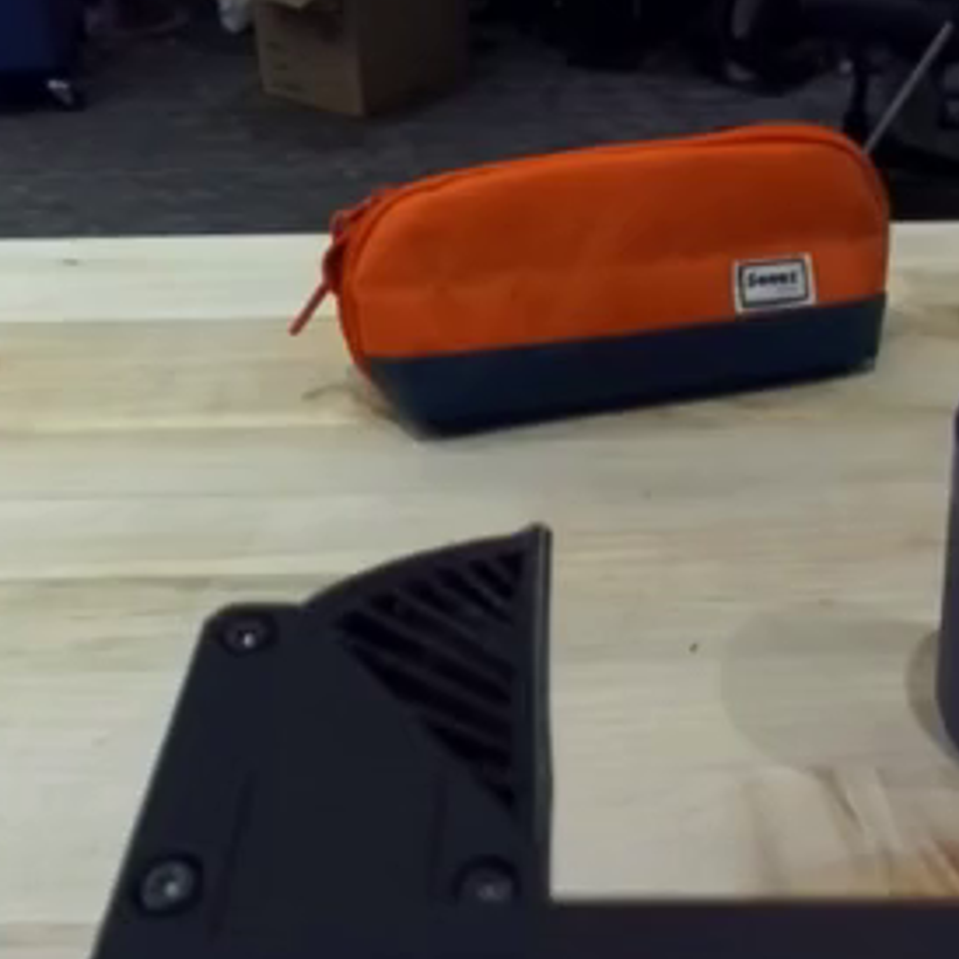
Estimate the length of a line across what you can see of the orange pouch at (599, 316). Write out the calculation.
Real span ≈ 10.4 cm
Edge pixels: (576, 151), (613, 407)
Apparent span = √((613 − 576)² + (407 − 151)²) = 259 px
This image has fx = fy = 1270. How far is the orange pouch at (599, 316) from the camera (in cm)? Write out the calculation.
Depth = focal length × real span / apparent span = 1270 × 10.4 / 259 = 51.0 cm
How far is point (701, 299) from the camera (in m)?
0.514
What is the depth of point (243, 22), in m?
4.280
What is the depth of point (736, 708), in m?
0.394
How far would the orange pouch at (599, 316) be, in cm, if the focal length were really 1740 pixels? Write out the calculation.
Depth = focal length × real span / apparent span = 1740 × 10.4 / 259 = 69.9 cm
